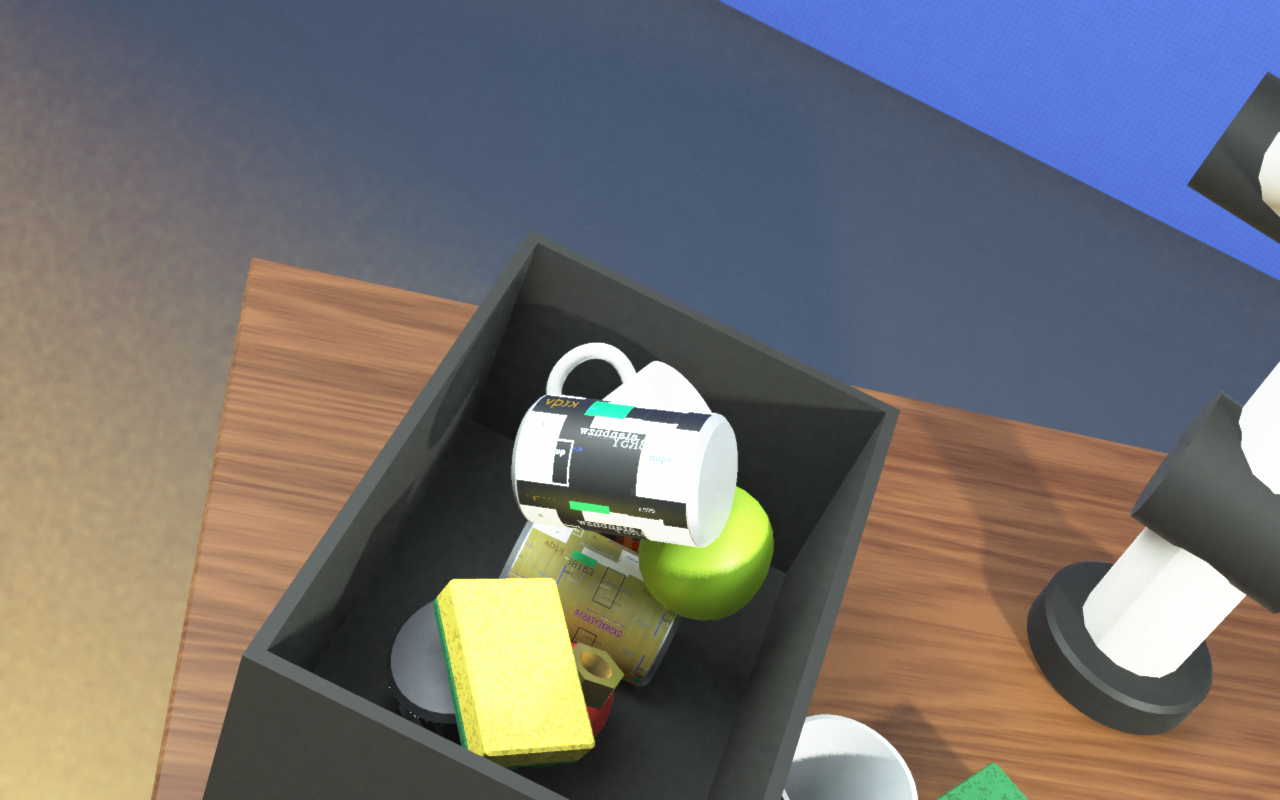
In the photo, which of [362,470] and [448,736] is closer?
[448,736]

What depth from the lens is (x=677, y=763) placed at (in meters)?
1.01

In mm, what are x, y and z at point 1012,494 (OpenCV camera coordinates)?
(291, 74, 1292)

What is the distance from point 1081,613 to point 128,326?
1473mm

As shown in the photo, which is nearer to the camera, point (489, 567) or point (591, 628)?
point (591, 628)

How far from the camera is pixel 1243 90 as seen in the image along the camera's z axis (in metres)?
3.10

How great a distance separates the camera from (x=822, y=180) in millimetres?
3018

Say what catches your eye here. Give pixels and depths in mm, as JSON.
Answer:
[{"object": "can", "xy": [598, 595], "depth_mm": 992}]

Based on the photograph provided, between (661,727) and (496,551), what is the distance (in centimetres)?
15.9

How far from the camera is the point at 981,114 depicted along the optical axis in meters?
3.31

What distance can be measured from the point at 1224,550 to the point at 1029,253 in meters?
2.09

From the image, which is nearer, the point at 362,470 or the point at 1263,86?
the point at 362,470

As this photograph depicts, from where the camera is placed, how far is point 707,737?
103.0 centimetres

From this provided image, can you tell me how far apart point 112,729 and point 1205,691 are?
1181 mm

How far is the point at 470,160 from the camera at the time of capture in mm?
2718

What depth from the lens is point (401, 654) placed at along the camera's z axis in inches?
36.47

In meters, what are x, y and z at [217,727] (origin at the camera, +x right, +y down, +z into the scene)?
(-0.237, 0.184, 0.927)

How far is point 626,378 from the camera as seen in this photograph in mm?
1026
